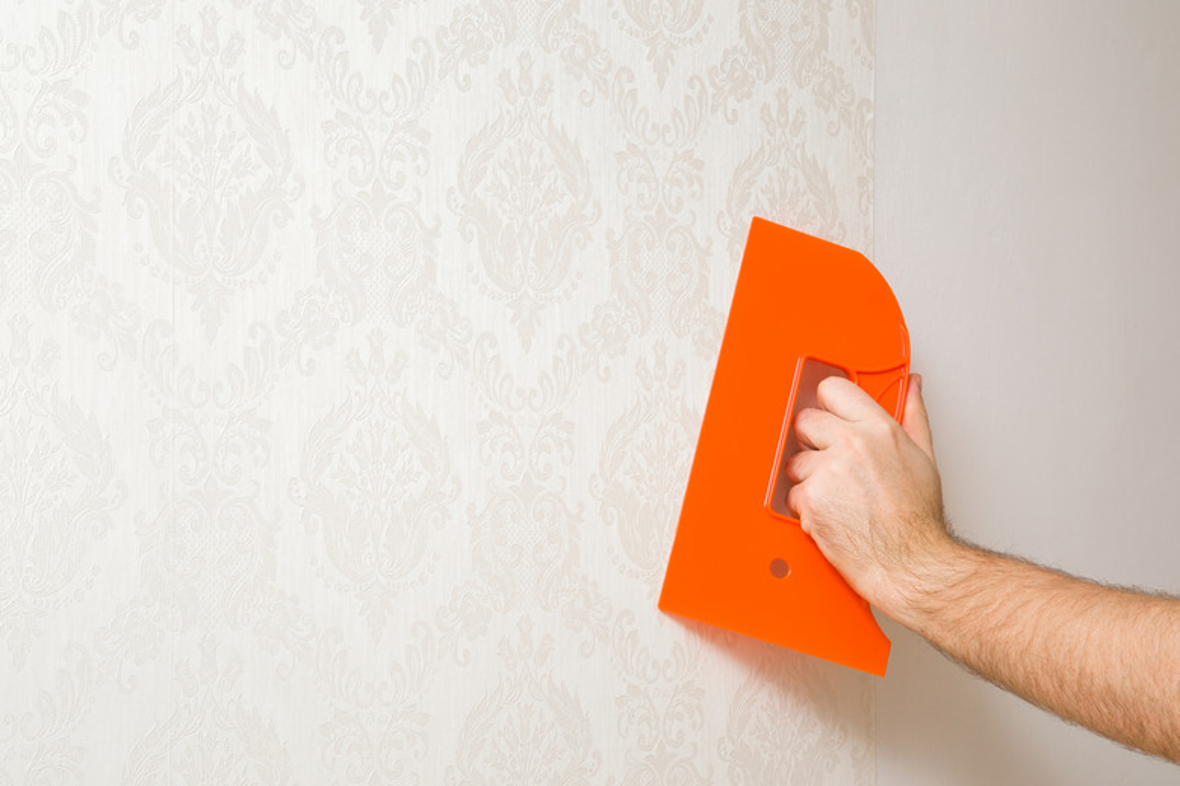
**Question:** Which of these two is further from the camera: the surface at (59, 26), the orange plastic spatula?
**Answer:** orange plastic spatula

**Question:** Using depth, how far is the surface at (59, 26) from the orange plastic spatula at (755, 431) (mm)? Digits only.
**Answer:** 385

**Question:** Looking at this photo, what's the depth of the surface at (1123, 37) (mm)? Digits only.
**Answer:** 827

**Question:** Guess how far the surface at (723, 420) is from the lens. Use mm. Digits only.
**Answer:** 676

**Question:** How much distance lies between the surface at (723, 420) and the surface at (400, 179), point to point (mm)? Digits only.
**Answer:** 205

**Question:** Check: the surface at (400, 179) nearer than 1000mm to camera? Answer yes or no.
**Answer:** yes

